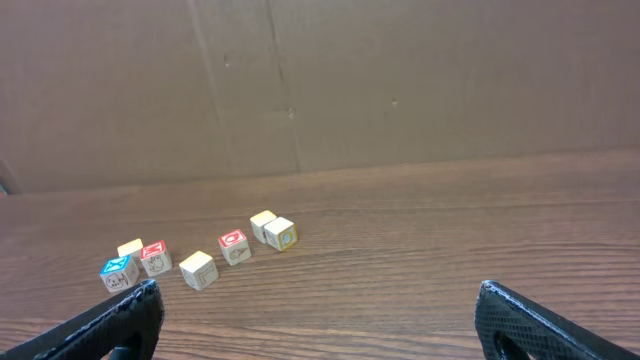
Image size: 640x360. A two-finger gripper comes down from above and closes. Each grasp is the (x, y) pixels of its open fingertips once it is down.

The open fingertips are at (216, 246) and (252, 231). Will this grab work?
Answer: No

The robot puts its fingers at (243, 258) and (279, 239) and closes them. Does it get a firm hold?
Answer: No

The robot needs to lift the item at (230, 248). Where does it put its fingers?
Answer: [[216, 261], [255, 244]]

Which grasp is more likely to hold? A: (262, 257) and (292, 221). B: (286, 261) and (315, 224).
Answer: A

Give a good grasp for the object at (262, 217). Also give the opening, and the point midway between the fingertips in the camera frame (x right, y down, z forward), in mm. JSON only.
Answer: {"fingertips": [[247, 236], [296, 244]], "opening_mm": 80, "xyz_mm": [-62, 83, 440]}

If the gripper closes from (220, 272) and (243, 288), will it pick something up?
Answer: No

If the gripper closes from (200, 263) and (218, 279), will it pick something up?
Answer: Yes

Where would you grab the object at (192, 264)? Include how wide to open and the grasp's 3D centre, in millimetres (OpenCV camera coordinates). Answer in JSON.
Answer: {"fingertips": [[183, 287], [217, 266]], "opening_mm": 46, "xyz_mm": [-141, 119, 394]}

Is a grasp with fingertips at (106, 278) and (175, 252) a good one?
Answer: Yes

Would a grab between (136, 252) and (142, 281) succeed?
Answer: Yes

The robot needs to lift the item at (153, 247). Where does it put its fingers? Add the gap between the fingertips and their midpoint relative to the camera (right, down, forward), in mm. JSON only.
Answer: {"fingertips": [[102, 288], [174, 256]], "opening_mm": 90, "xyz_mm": [-232, 122, 424]}

